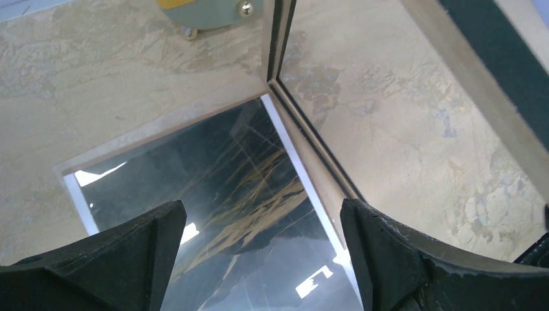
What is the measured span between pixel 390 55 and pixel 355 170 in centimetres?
22.1

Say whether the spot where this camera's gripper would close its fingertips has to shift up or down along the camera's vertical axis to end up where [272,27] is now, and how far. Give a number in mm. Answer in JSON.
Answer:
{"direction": "up", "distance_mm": 177}

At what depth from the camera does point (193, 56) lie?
0.42 meters

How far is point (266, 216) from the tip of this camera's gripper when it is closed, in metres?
0.26

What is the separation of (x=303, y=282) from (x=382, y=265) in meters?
0.33

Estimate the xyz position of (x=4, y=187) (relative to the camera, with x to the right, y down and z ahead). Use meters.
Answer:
(-0.342, 0.037, 0.344)

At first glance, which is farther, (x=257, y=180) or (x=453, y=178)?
(x=453, y=178)

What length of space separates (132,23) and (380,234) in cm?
45.7

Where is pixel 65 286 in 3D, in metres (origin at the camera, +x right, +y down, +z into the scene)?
(-0.051, 0.031, 0.066)

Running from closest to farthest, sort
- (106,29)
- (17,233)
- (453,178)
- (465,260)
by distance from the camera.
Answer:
(465,260) → (17,233) → (106,29) → (453,178)

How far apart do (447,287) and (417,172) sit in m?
0.45

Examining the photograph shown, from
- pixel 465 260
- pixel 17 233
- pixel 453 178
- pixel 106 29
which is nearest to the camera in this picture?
pixel 465 260

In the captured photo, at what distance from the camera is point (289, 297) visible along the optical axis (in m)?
0.39

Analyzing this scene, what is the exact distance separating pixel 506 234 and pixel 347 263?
306mm

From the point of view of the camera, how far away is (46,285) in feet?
0.20

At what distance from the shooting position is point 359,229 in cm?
12.8

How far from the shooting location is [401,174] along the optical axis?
1.508 ft

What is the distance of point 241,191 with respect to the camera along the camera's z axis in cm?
40.0

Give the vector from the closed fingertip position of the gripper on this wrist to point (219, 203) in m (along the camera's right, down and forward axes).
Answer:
(-0.075, 0.039, 0.243)

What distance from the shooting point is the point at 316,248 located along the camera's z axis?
41.1cm

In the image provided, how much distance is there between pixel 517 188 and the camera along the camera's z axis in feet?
1.65

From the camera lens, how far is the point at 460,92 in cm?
51.0

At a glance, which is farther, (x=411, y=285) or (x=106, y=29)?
(x=106, y=29)

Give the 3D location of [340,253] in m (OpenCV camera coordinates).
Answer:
(0.092, 0.142, 0.417)

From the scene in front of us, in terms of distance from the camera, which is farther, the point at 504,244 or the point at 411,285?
the point at 504,244

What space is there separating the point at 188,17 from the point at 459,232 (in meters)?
0.53

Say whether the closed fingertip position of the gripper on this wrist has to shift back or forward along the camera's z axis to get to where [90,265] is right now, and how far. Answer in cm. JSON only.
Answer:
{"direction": "back", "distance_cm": 7.4}
